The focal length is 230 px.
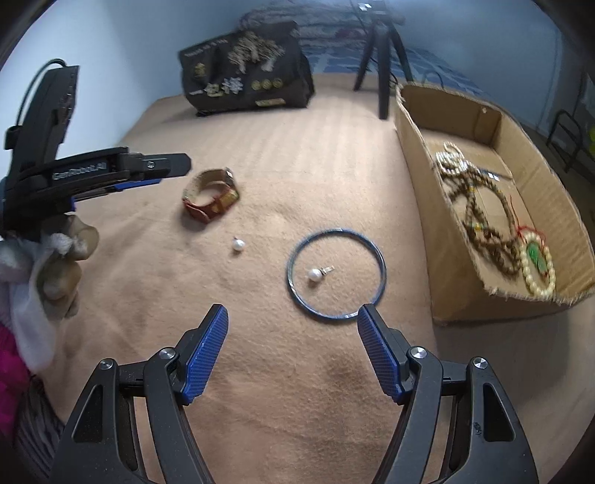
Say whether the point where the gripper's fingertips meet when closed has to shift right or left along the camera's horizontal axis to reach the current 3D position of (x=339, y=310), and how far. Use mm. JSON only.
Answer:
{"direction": "right", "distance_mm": 29}

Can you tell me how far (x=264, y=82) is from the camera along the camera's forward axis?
286 mm

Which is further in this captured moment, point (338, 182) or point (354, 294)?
point (338, 182)

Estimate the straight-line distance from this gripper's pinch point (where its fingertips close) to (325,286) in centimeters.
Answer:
3.2

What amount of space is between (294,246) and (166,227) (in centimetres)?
13.8

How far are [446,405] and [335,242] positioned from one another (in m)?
0.144

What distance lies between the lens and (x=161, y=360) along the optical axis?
65mm

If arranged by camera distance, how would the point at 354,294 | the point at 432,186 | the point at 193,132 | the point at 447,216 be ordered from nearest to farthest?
the point at 447,216
the point at 432,186
the point at 354,294
the point at 193,132

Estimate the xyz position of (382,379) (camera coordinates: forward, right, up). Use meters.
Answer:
(0.074, 0.035, -0.052)

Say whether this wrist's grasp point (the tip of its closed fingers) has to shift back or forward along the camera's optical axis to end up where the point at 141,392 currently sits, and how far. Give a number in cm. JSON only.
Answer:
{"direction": "back", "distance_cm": 7.3}

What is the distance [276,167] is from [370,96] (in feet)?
0.833

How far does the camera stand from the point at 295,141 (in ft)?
0.832

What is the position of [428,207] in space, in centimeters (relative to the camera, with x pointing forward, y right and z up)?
(13.6, 9.3, 2.7)

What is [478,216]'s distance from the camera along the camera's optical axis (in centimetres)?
15.1

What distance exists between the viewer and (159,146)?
325 millimetres

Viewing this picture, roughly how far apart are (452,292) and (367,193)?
0.387 ft

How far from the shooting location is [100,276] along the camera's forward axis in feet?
0.627

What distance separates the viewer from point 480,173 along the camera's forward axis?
17.5 centimetres

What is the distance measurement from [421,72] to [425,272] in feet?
2.290

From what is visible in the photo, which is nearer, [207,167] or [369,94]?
[207,167]

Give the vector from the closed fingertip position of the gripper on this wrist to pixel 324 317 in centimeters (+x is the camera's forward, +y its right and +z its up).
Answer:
(1.1, 1.9, -0.8)

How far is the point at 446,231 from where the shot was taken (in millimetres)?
103

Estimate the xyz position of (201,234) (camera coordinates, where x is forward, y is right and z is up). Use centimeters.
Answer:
(19.5, -8.2, 1.2)

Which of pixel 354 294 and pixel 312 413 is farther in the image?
pixel 354 294

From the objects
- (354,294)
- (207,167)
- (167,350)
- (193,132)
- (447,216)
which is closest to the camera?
(167,350)

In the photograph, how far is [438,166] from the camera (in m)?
0.188

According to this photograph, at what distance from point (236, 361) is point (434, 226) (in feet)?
0.503
